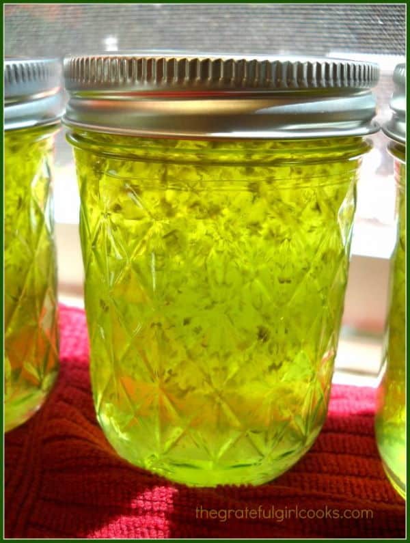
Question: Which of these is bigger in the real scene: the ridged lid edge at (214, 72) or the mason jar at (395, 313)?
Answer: the mason jar

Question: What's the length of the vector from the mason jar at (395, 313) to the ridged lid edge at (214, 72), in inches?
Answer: ~3.3 inches

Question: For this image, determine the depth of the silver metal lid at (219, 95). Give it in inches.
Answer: ~7.7 inches

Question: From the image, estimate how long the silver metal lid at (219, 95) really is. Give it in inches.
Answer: ~2.6 inches

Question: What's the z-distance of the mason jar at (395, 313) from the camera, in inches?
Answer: ~9.4 inches

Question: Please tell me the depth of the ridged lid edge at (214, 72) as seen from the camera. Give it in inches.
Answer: ~7.6 inches

